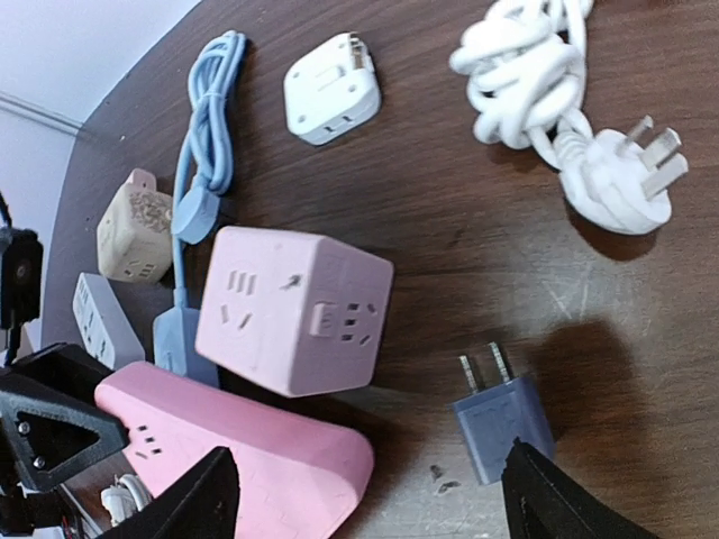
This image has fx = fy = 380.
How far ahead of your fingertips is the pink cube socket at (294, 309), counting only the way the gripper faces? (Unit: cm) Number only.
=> 4.9
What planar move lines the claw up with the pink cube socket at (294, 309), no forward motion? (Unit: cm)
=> 2.6 left, 2.2 up
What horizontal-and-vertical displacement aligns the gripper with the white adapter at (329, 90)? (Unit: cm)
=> 2.3 left, 9.9 up
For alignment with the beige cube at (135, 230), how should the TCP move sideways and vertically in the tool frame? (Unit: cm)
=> 16.4 left, 1.6 up
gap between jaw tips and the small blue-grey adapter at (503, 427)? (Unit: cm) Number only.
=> 5.0
